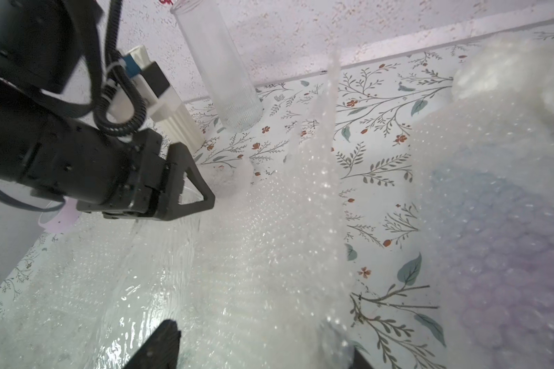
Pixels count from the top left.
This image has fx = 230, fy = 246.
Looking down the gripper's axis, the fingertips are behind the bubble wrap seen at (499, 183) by 8.3 cm.
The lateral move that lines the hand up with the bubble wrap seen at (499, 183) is 16.9 cm to the right.
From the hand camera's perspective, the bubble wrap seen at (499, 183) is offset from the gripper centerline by 2.9 cm up.
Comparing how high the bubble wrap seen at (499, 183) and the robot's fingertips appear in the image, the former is higher.
